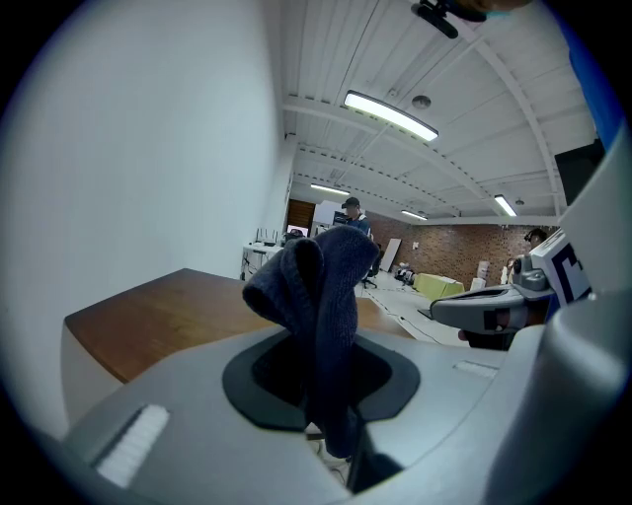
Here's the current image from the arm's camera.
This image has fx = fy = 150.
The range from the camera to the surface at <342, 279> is 3.3 inches.
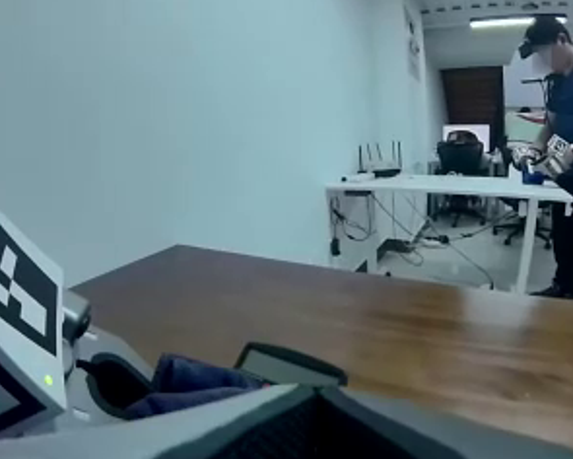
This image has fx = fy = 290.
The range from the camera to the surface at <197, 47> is 34.1 inches.
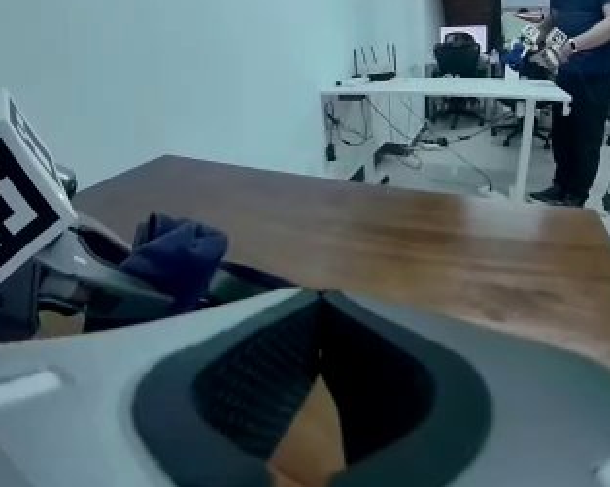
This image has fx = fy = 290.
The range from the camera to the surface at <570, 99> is 31.3 inches.
